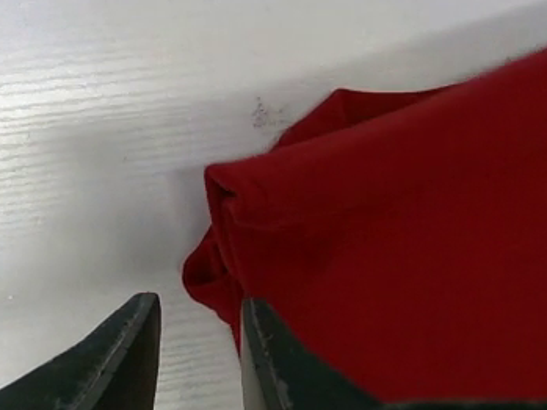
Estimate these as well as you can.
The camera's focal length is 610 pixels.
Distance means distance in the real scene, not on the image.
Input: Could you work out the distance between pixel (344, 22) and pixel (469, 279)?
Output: around 11.2 centimeters
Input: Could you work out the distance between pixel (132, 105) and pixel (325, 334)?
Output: around 11.2 centimeters
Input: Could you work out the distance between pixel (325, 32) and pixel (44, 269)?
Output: around 13.9 centimeters
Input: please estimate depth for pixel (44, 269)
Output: around 21.6 centimeters
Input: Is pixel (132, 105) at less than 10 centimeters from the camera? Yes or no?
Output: no
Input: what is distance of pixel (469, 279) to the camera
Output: around 24.7 centimeters
